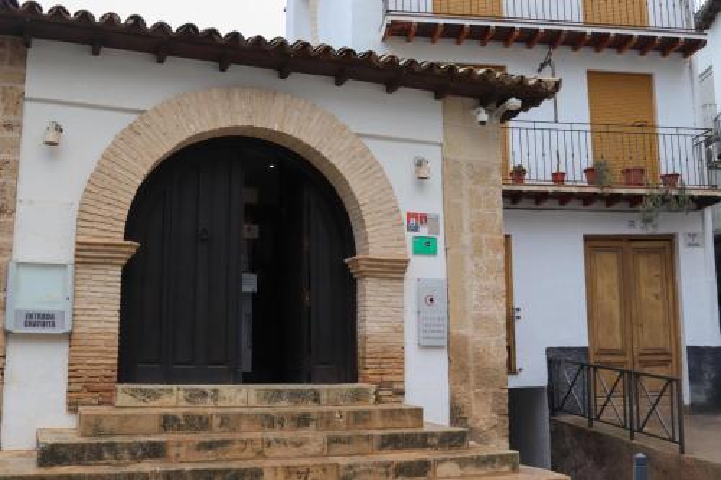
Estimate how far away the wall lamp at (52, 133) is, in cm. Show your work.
Opposite edges: (57, 122), (49, 146)
True span ≈ 21.4 cm
Span in pixels = √((57 − 49)² + (146 − 122)²) = 25 px
Focal length ≈ 790 px
Depth = focal length × true span ÷ span in pixels = 790 × 21.4 ÷ 25 = 676.2 cm
